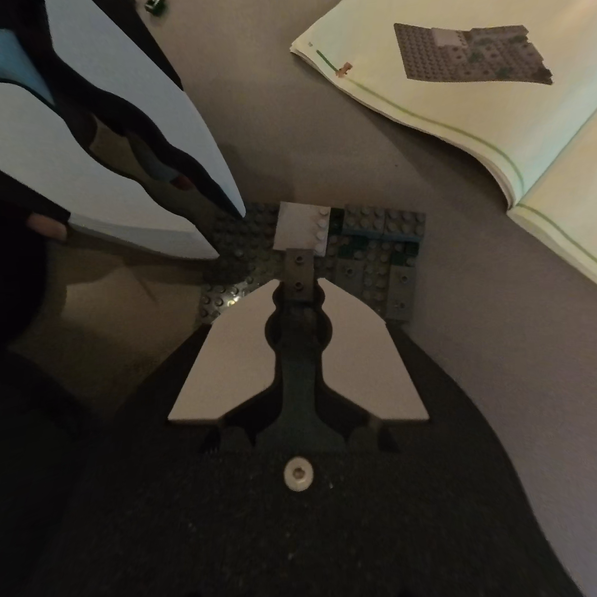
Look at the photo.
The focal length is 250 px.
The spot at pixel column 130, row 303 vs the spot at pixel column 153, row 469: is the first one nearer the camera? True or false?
false
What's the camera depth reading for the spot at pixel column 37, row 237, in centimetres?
16cm
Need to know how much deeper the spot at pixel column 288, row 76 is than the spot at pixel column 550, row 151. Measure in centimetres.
3cm
